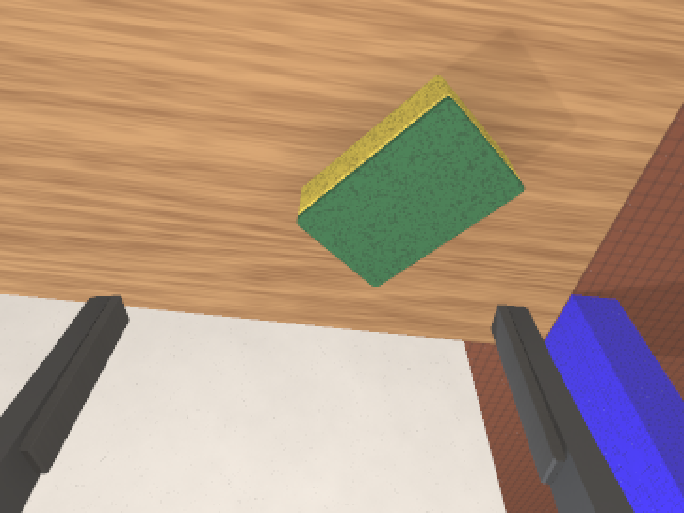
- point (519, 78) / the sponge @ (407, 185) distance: 8 centimeters.
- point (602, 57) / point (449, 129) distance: 9 centimeters.
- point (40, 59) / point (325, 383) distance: 39 centimeters.
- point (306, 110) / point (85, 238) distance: 18 centimeters.
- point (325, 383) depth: 51 centimeters.
